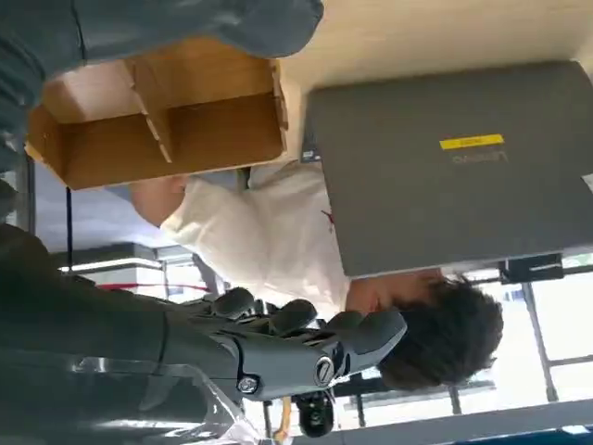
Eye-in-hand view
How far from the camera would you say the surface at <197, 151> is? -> The camera is 347mm from the surface at <197, 151>.
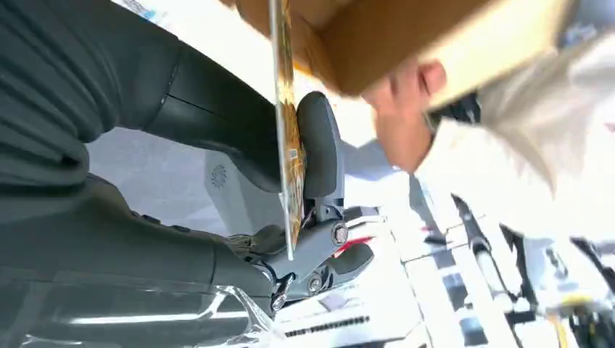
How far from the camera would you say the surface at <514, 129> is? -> The camera is 607mm from the surface at <514, 129>.
